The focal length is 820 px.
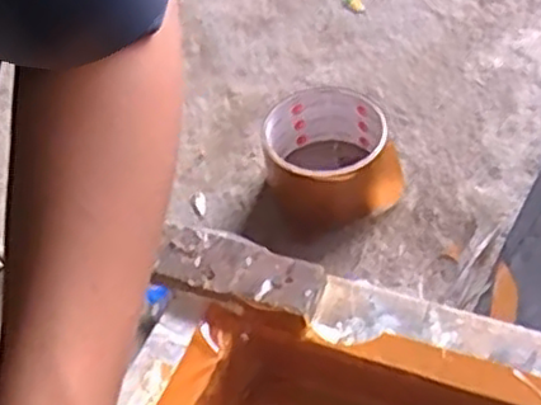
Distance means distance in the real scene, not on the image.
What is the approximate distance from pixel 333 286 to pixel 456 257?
0.16 metres

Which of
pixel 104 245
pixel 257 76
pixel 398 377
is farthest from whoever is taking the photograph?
pixel 257 76

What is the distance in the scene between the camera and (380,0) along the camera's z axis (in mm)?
681

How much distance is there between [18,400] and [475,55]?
471 millimetres

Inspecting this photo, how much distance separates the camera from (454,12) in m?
0.66

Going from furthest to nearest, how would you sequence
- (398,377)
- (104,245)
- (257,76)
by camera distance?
(257,76) > (398,377) > (104,245)

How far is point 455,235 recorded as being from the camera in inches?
20.26

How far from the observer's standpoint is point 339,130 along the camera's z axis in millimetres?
569

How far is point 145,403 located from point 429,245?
0.24 m

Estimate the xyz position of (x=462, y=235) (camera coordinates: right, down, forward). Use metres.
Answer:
(0.122, 0.021, 0.511)

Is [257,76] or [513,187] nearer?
[513,187]

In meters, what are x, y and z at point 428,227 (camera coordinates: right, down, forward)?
(0.103, 0.017, 0.527)

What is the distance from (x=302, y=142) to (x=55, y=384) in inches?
13.94

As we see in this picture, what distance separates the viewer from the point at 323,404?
1.188 ft

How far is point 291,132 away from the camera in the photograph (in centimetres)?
56.8

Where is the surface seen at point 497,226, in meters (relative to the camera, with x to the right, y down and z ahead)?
(0.142, 0.015, 0.503)

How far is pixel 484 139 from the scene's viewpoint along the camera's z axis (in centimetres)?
55.9

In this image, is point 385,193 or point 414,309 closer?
point 414,309

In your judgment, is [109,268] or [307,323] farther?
[307,323]

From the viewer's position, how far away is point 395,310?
0.35 metres

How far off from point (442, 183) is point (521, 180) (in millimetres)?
52

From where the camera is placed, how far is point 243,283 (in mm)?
360
